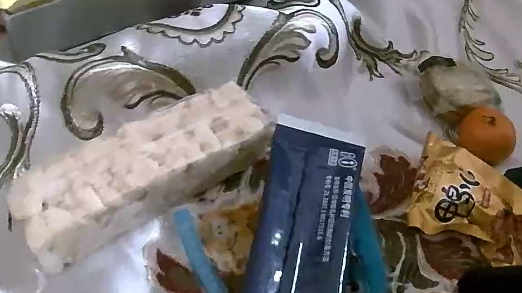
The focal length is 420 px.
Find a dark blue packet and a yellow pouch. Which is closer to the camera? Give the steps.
Dark blue packet: at (298, 256), depth ≈ 15.7 cm
Yellow pouch: at (480, 209), depth ≈ 19.0 cm
Comparison: 15.7 < 19.0
Closer to the camera: dark blue packet
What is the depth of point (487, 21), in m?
0.336
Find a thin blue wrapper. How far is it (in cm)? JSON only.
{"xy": [365, 250], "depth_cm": 17.8}
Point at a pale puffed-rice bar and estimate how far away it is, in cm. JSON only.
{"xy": [139, 169], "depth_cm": 15.7}
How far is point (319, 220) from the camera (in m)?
0.167
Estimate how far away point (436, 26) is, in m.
0.293
